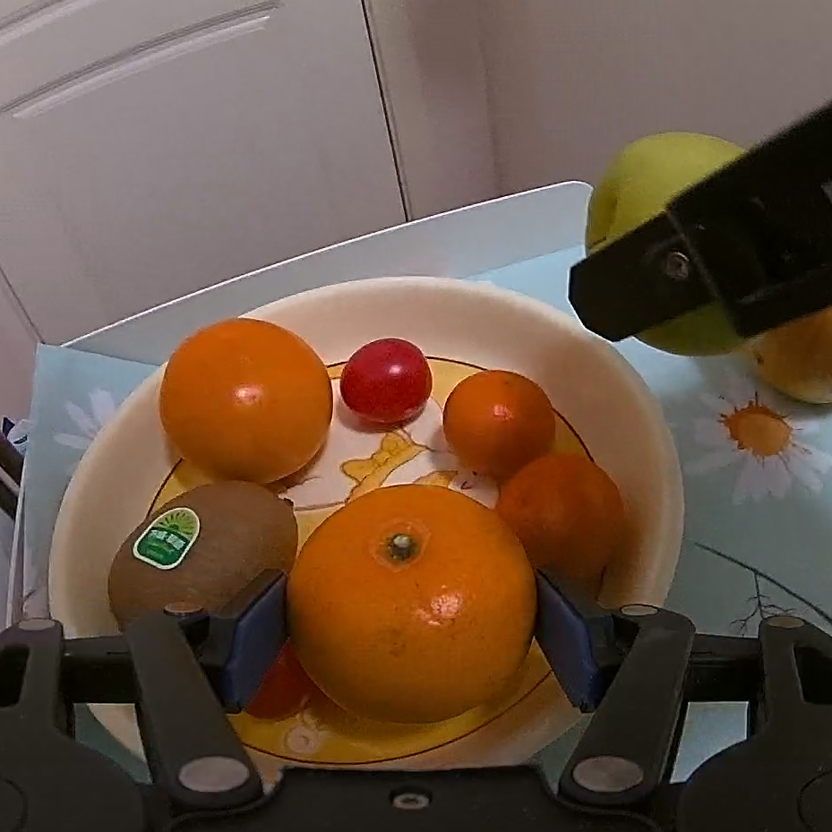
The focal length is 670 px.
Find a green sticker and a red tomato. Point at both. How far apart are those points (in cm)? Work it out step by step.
Green sticker: pixel (163, 544), depth ≈ 17.9 cm
Red tomato: pixel (387, 378), depth ≈ 23.5 cm
Difference across the image ≈ 8.0 cm
Depth difference = 23.5 - 17.9 = 5.6 cm
Straight-line distance = √(difference across the image² + depth difference²) = √(8.0² + 5.6²) = 9.8 cm
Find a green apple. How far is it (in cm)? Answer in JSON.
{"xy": [656, 167], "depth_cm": 12.7}
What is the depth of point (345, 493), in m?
0.23
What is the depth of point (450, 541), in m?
0.13
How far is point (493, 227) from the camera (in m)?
0.30
